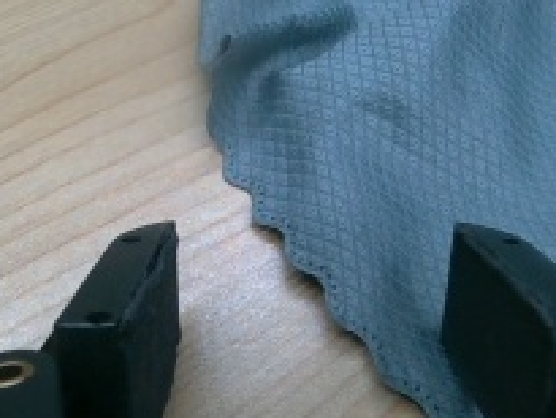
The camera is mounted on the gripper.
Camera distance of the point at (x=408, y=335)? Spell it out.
One hundred nine millimetres.
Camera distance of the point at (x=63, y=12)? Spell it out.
One hundred fifty-nine millimetres.
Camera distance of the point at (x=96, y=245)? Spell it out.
One hundred nineteen millimetres.
